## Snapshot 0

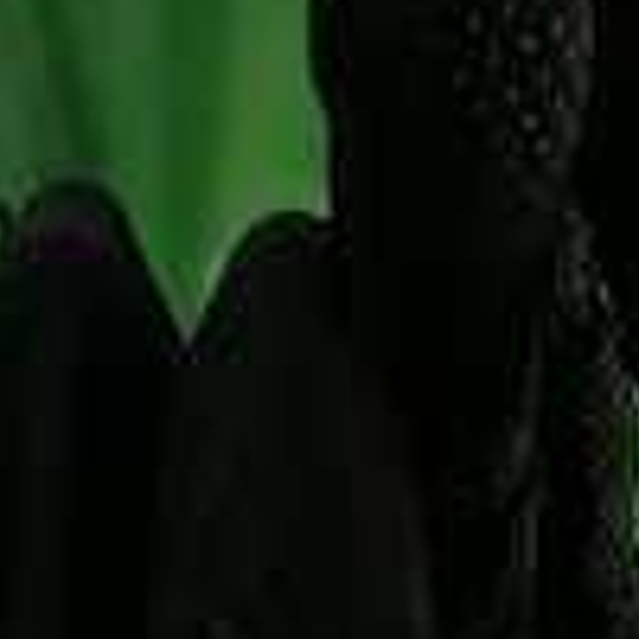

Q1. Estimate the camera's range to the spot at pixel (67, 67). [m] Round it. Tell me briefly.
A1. Close to 1.4 m.

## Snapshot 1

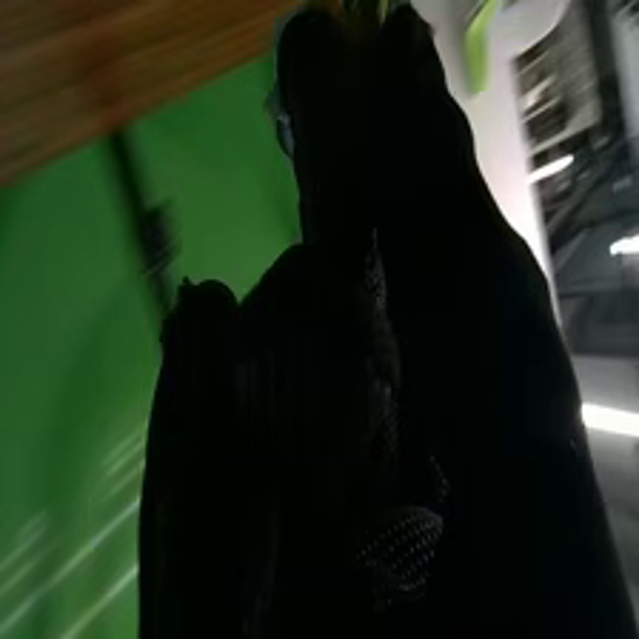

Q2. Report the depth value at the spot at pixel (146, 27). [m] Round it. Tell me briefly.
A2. Estimated at 0.2 m.

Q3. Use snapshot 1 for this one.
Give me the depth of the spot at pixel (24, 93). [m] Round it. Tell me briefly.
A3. Approximately 0.2 m.

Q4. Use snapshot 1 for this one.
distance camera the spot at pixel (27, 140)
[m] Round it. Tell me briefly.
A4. I'd estimate 0.2 m.

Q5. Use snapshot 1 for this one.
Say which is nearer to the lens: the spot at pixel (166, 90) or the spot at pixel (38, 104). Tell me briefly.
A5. The spot at pixel (38, 104) is closer to the camera.

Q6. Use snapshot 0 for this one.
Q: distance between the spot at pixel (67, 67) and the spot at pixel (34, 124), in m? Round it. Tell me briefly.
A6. About 0.1 m.

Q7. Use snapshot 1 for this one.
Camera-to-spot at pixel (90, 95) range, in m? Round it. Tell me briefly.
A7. Its depth is about 0.2 m.

